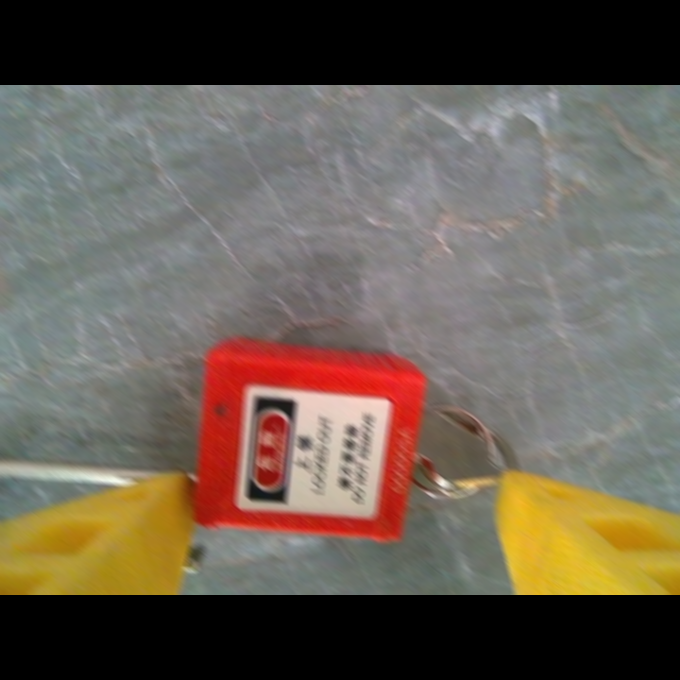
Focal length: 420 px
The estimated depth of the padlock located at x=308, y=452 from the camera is 84 millimeters.
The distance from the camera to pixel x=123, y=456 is 104 millimeters.
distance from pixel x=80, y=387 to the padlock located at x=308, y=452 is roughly 61 millimeters
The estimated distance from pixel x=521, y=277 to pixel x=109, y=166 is 106 millimeters.
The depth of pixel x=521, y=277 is 109 millimeters.
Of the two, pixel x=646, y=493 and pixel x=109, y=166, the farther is pixel x=646, y=493.
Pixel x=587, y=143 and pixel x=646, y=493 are 99 millimeters apart.
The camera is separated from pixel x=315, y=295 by 105 millimeters.
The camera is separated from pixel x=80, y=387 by 101 millimeters.
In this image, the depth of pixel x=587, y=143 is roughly 108 millimeters.
